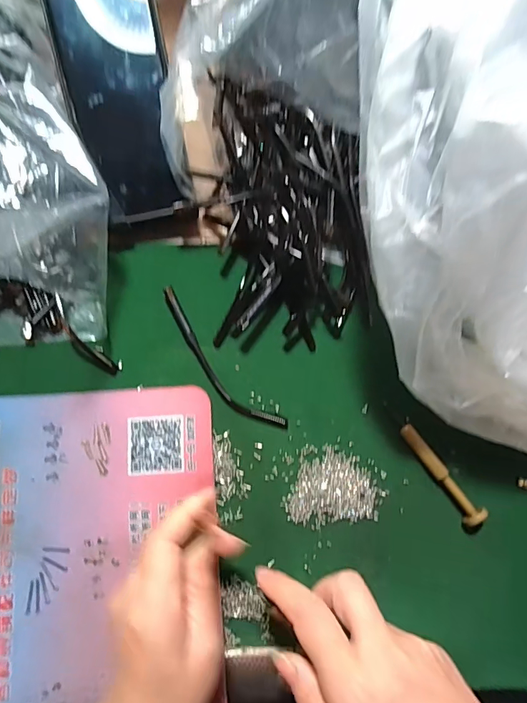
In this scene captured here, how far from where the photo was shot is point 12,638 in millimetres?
252

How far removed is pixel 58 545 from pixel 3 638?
0.064 meters

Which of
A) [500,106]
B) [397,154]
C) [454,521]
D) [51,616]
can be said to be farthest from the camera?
[454,521]

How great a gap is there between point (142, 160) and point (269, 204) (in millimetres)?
96

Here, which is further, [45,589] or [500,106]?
[45,589]

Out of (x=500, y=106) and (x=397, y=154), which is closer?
(x=500, y=106)

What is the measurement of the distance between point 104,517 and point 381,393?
0.690 ft

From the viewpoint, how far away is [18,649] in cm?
25.1

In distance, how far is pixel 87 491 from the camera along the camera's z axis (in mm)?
284

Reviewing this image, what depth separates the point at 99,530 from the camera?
0.909ft

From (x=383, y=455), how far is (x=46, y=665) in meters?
0.258

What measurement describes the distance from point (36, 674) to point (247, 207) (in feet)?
1.122

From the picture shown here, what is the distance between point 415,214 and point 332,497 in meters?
0.181

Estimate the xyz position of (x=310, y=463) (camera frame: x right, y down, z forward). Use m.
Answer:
(0.032, 0.079, 0.304)

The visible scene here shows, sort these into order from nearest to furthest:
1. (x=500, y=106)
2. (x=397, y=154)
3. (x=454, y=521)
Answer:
1. (x=500, y=106)
2. (x=397, y=154)
3. (x=454, y=521)

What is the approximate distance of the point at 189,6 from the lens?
12.80 inches

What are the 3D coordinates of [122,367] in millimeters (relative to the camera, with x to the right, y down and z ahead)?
(-103, 13, 314)

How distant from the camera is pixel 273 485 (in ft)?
0.976

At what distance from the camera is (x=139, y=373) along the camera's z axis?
0.314m

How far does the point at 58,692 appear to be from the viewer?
0.811ft

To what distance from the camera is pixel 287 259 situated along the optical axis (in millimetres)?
326

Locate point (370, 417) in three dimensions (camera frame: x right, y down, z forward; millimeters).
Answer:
(74, 48, 315)
